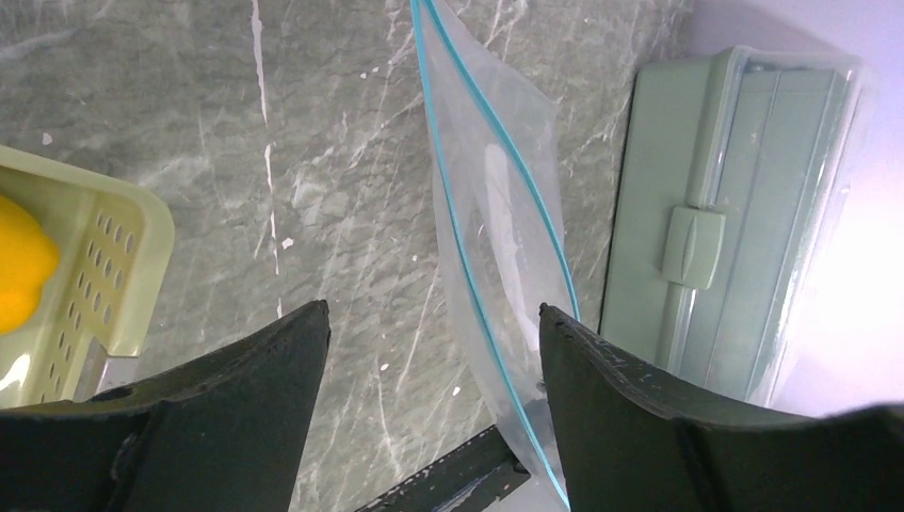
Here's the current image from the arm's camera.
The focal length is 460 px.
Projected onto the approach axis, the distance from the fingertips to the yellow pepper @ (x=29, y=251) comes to 3.0 cm.
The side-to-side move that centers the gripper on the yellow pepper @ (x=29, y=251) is 15.6 cm to the left.
